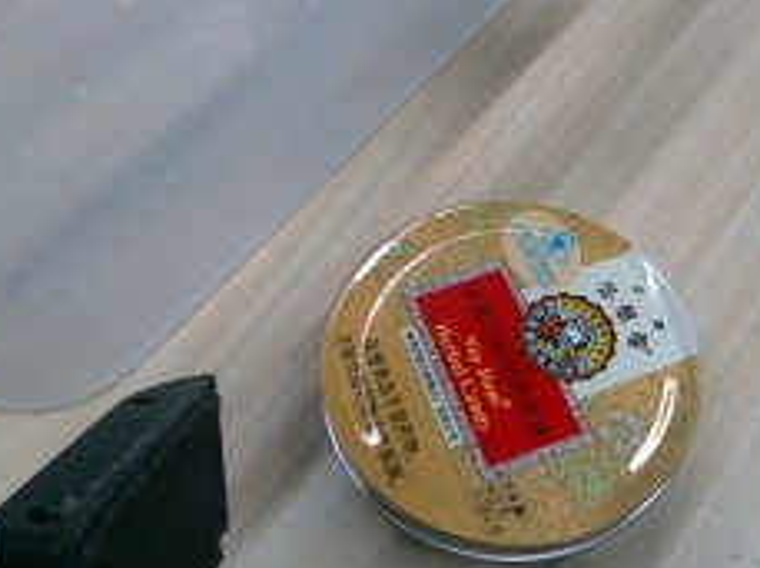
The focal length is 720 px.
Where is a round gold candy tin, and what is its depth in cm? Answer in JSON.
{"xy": [509, 350], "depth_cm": 13.4}
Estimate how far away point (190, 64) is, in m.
0.20
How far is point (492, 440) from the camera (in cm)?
12.6
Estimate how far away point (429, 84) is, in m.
0.19
